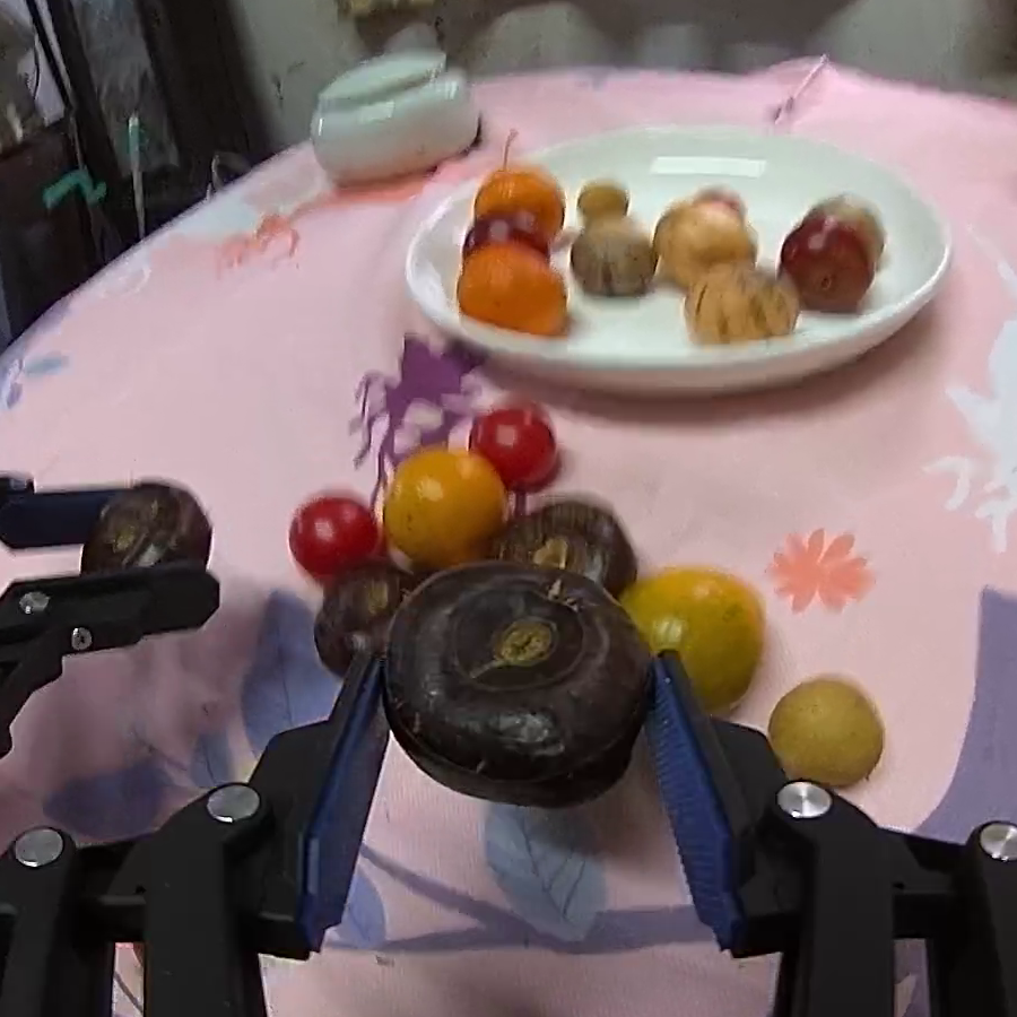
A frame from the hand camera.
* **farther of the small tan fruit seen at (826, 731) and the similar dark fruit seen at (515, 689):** the small tan fruit
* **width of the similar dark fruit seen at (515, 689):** 0.04 m
